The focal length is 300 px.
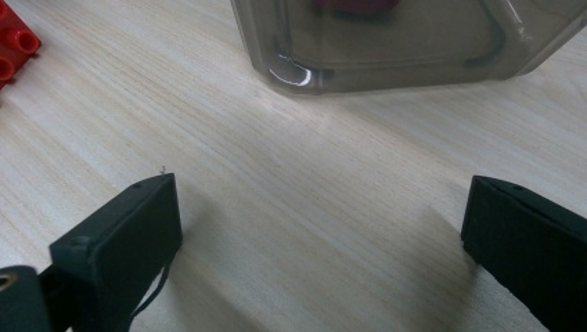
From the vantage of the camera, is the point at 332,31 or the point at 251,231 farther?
the point at 332,31

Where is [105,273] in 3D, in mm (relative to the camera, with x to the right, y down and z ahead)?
(-34, 19, 54)

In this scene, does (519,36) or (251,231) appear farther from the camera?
(519,36)

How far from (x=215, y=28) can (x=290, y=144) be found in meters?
0.07

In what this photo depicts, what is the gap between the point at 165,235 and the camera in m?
0.07

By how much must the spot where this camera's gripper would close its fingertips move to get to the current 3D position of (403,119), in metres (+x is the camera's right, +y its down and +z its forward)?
(0.035, -0.025, 0.006)

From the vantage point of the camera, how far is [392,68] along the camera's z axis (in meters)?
0.13

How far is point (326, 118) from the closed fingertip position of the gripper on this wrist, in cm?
2.6

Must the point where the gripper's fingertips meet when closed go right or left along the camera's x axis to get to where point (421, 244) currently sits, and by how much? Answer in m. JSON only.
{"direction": "right", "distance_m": 0.032}

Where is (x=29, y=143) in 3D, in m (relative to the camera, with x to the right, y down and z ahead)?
(-0.100, -0.009, 0.113)

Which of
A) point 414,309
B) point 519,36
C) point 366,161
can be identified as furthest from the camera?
point 519,36

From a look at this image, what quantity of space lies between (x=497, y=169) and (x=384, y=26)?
0.08 metres

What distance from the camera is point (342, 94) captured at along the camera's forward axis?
0.406 feet

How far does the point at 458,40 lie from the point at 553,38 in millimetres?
43

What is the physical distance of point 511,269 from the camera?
0.07m

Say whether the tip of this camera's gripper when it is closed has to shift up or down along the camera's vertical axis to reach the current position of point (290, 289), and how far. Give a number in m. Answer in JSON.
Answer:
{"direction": "down", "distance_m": 0.030}

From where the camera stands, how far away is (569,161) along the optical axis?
0.360ft

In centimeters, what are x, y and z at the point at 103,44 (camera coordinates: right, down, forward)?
(-8.7, -5.6, 13.7)

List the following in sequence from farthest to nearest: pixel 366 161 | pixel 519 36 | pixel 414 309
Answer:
pixel 519 36
pixel 366 161
pixel 414 309

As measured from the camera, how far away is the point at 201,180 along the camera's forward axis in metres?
0.11

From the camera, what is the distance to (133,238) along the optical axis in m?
0.06

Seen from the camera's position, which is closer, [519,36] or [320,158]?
[320,158]

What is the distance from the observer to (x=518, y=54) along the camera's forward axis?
13.0 centimetres

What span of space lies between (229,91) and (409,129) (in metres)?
0.07

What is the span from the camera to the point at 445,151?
4.39 inches

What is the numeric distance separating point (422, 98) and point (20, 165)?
0.15 meters

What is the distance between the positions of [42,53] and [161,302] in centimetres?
12.7
